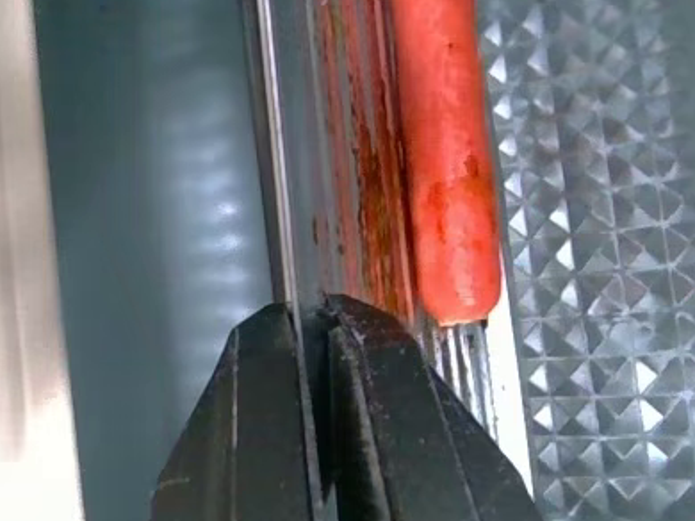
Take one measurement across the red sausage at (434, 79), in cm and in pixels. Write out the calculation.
Real size ≈ 1.5 cm
Edges: (398, 83), (480, 74)
Size in the image = √((480 − 398)² + (83 − 74)²) = 82 px
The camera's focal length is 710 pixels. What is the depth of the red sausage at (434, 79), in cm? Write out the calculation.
Depth = focal length × real size / size in the image = 710 × 1.5 / 82 = 13.0 cm
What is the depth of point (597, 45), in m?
0.272
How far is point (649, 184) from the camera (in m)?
0.264
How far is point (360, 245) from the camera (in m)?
0.114
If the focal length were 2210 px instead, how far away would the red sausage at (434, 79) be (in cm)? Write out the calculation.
Depth = focal length × real size / size in the image = 2210 × 1.5 / 82 = 40.4 cm
